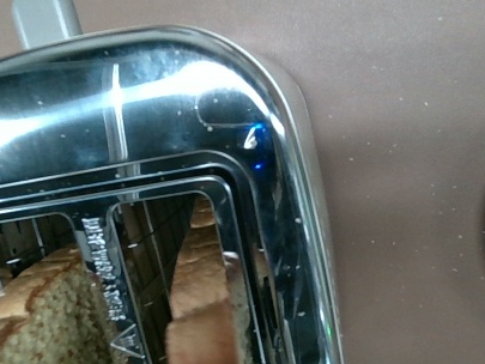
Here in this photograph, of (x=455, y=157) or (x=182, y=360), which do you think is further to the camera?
(x=455, y=157)

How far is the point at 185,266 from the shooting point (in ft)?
0.52

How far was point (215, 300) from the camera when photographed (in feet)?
0.47

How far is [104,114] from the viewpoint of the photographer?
152 millimetres

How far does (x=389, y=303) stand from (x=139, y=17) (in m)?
0.28

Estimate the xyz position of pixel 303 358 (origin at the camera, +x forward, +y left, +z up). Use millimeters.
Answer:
(163, -22, -64)

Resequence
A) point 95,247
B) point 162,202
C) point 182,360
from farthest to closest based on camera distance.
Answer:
point 162,202, point 95,247, point 182,360

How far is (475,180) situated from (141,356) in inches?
10.06

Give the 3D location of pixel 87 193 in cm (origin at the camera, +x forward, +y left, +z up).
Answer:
(15.8, 5.3, -0.4)

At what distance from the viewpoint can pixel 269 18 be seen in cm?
31.6

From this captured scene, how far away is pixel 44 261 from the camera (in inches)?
7.47

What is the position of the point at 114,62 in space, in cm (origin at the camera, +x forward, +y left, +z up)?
(15.0, 4.1, 3.8)

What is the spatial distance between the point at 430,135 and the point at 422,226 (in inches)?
2.58

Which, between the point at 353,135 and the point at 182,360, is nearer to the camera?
the point at 182,360

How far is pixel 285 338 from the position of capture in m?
0.16

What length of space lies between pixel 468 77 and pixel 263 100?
0.21 meters

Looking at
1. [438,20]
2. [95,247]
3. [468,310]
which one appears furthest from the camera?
[468,310]

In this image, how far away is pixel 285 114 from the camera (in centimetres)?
15.4

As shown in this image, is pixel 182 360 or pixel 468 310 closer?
pixel 182 360

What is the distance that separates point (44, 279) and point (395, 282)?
256 mm

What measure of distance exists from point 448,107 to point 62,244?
0.25m

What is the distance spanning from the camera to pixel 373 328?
351 mm

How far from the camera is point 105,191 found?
0.16 m
